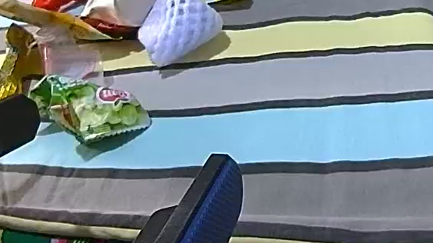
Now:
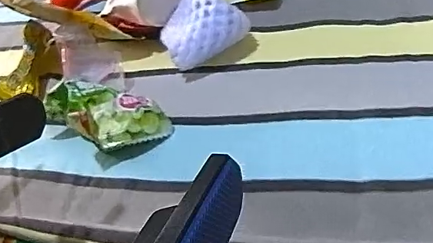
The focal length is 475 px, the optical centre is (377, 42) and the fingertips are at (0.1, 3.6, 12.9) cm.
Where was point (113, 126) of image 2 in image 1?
[93, 118]
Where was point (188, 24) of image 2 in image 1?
[163, 23]
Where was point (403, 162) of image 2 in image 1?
[368, 144]
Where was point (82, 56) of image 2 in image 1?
[63, 56]
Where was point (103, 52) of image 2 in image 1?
[83, 52]
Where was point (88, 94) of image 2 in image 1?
[69, 88]
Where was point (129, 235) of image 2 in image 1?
[112, 221]
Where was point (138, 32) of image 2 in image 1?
[116, 32]
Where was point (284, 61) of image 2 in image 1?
[255, 56]
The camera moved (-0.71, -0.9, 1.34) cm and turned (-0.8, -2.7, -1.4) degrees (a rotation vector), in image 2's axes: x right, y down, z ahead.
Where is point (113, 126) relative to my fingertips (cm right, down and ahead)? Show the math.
In image 1: (93, 118)
Lens distortion: significant, but it mostly cancels in the depth
With the camera's turn undone = (93, 118) rotated by (0.8, 2.7, 1.4) degrees = (121, 103)
Disparity in y = 103 − 126 = -23 px
Pixels from centre = 103 − 42 = 61 px
Depth = (focal length × move down − pixels from centre × move ahead) / disparity = (475 × (-0.9) − 61 × 1.34) / (-23) = (-427.5 − 81.74) / (-23) = -509.24 / (-23) = 22.1 cm
Right of the camera ≈ -14.0 cm
Down from the camera ≈ 4.4 cm
Offset = (right, down, depth) − fingertips = (-14.0, 4.4, 22.1) − (0.1, 3.6, 12.9) = (-14.1, 0.8, 9.2) cm
Between the fingers? no
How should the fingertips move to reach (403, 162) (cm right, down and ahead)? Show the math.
In image 1: (368, 144)
Lens distortion: small
With the camera's turn undone = (368, 144) rotated by (0.8, 2.7, 1.4) degrees = (388, 137)
Disparity in y = 137 − 162 = -25 px
Pixels from centre = 137 − 42 = 95 px
Depth = (focal length × move down − pixels from centre × move ahead) / disparity = (475 × (-0.9) − 95 × 1.34) / (-25) = (-427.5 − 127.3) / (-25) = -554.8 / (-25) = 22.2 cm
Right of the camera = (x − centre x) × depth / focal length = (403 − 377) × 22.2 / 475 = 1.2 cm
Down from the camera = (y − centre y) × depth / focal length = (162 − 42) × 22.2 / 475 = 5.6 cm
Offset = (right, down, depth) − fingertips = (1.2, 5.6, 22.2) − (0.1, 3.6, 12.9) = (1.1, 2.0, 9.3) cm
Between the fingers? no
